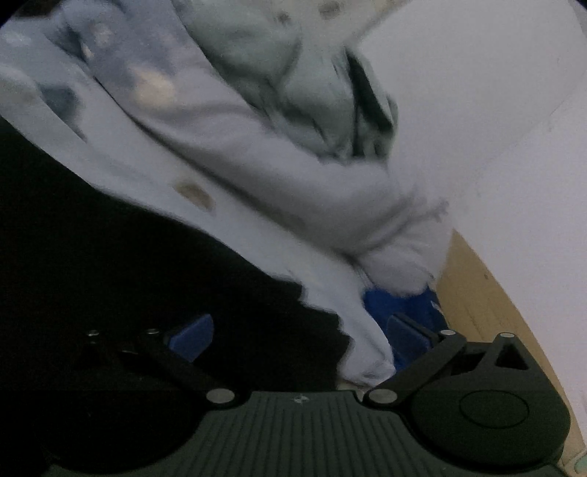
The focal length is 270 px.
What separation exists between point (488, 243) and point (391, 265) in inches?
24.82

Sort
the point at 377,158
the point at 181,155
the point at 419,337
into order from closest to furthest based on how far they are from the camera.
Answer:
1. the point at 419,337
2. the point at 181,155
3. the point at 377,158

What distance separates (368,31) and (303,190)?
0.792 metres

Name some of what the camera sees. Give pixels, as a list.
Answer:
- black garment [110, 264]
- bed [330, 286]

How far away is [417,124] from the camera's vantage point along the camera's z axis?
0.980 metres

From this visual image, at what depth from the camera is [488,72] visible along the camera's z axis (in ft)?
2.643

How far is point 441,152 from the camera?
104.4cm

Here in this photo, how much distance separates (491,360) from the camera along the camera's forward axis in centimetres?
6.8

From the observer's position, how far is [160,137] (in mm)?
421

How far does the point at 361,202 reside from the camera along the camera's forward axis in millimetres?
617

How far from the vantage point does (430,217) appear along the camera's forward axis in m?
0.766

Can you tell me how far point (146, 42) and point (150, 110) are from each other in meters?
0.155

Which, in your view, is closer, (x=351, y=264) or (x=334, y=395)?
(x=334, y=395)

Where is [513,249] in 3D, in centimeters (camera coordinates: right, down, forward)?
(90.2, 0.6, 91.7)

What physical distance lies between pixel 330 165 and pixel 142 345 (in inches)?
21.84

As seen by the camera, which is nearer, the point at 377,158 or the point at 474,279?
the point at 377,158

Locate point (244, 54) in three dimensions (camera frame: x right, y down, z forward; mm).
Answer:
(-124, -414, 467)

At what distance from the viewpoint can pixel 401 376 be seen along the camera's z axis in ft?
0.232
